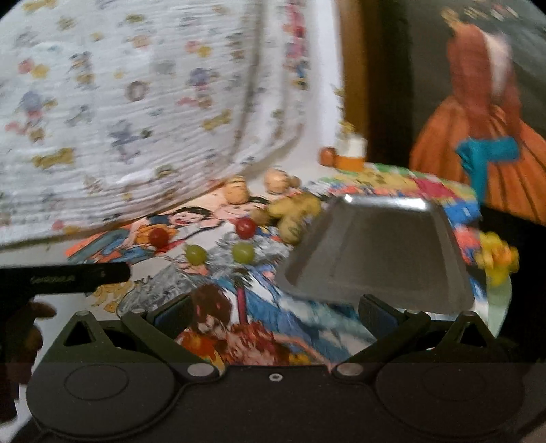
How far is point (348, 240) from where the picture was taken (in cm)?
33.3

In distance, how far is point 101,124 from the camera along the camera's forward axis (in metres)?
0.293

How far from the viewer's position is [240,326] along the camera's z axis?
20.4cm

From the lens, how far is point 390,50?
65.6 centimetres

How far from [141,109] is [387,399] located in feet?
1.452

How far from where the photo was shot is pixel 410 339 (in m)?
0.067

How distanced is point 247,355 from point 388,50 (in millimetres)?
979

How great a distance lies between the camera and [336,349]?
181 millimetres

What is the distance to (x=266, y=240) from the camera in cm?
34.3

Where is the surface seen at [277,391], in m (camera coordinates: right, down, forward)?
(0.000, 0.034, 0.049)

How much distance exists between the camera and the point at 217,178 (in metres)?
0.496

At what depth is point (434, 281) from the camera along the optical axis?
0.232 meters

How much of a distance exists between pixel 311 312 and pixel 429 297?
120mm

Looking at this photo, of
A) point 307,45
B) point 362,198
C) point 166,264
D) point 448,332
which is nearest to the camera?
point 448,332

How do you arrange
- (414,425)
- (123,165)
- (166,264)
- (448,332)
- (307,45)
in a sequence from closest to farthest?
(414,425) → (448,332) → (166,264) → (123,165) → (307,45)

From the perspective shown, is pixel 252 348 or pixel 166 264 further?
pixel 166 264

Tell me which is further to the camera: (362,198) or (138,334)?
(362,198)

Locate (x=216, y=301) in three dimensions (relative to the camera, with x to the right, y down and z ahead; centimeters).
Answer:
(-5.5, 6.1, 22.5)

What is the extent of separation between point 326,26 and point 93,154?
2.399ft

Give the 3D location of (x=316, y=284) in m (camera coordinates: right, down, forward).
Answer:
(0.041, 0.049, 0.254)

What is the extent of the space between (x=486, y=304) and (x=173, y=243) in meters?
0.396

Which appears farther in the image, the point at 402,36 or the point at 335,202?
the point at 402,36

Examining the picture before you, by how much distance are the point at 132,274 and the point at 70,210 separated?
17.4 cm
